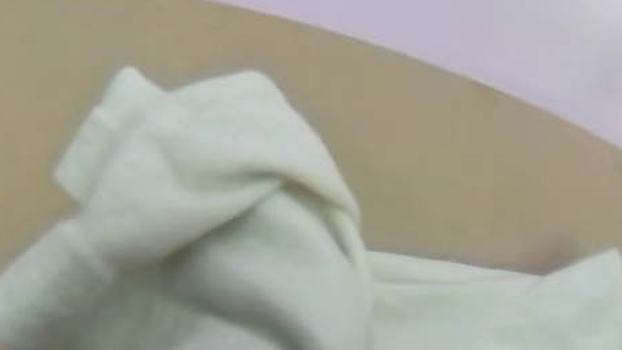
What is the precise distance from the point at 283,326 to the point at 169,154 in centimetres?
4.0

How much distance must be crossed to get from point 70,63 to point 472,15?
433 mm

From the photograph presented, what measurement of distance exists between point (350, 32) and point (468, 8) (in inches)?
5.49

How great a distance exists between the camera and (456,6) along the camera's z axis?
0.495 metres

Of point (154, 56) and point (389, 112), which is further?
point (389, 112)

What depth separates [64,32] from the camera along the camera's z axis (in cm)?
26.0

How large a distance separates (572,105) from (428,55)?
0.972ft

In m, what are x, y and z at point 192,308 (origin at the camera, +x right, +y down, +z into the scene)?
(-0.023, 0.025, 0.086)

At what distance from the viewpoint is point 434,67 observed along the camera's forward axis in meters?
0.426

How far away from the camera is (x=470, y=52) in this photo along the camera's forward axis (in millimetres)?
565

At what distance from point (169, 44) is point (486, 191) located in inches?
11.05

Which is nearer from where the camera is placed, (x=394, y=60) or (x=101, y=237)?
(x=101, y=237)

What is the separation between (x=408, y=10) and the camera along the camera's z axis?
1.635 ft

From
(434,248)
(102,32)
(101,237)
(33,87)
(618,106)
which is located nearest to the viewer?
(101,237)

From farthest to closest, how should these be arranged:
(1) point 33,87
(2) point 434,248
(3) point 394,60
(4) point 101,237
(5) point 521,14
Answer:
(5) point 521,14 > (3) point 394,60 > (2) point 434,248 > (1) point 33,87 > (4) point 101,237

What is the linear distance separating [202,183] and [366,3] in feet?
1.472

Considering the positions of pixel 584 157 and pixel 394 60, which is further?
pixel 584 157

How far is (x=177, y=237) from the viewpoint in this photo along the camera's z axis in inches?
3.35

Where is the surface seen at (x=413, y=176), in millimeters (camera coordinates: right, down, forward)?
(77, 0, 350)

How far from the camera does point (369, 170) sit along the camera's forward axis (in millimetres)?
329

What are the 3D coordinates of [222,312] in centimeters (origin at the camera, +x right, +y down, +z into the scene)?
(-1.7, 2.5, 8.4)

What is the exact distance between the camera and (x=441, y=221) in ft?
1.133

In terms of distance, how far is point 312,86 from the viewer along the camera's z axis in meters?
0.337
